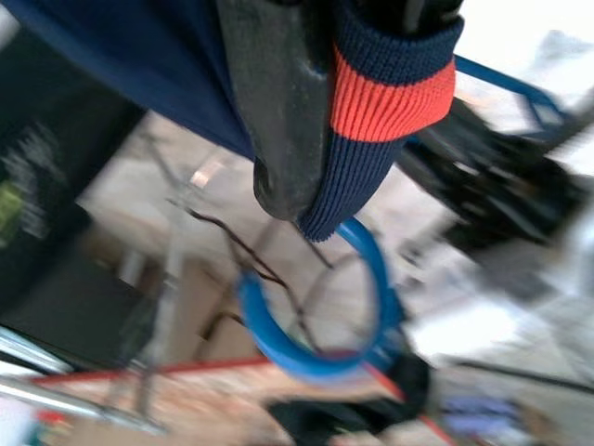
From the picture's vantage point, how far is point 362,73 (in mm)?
66

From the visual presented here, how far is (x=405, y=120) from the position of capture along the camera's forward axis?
0.07 metres

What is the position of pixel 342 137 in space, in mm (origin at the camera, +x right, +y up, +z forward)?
(8, 16, 67)

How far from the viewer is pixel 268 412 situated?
0.85 m

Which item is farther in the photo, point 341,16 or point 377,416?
point 377,416

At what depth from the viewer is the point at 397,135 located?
6.7cm

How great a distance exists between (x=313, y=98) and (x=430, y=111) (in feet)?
0.07

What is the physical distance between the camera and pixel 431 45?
0.211ft

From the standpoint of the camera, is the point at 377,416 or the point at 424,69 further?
the point at 377,416

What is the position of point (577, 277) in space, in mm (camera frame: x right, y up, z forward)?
(134, -23, 178)

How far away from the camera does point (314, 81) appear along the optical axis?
68 millimetres

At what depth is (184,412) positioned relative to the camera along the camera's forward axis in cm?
91.4

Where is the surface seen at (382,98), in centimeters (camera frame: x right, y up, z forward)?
(1.5, 2.3, 6.7)

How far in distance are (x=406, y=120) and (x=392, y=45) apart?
13 millimetres

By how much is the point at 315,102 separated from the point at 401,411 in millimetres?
903

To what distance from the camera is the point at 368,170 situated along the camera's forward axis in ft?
0.22

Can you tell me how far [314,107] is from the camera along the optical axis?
0.07 metres

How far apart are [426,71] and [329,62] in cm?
1.7
